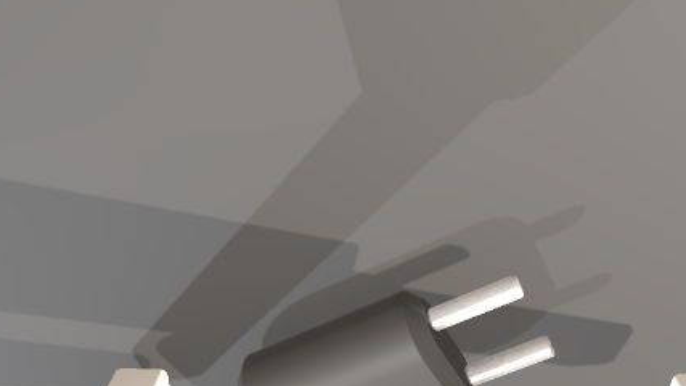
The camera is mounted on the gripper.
Is the charger at <375, 377> more than 0.22 m from where the picture was taken?
Answer:
no
Is the surface at <550, 324> less than 0.3 m out from the lens?
Answer:
yes
Compute the norm of the vector from the charger at <375, 377> to the surface at <653, 97>. A rough figure will do.
Answer:
about 0.07 m
Of the surface at <616, 311> and the surface at <383, 113>, is the latter farther from the camera?
Answer:
no
For this photo, is the surface at <545, 304> or the surface at <653, 97> closer to the camera?
Answer:
the surface at <653, 97>
From this vantage point, how far off is the surface at <349, 298>? A rough figure will do.
Answer:
about 0.13 m
How much distance separates the camera from the surface at <542, 291>? A rough figure will do.
Answer:
about 0.13 m
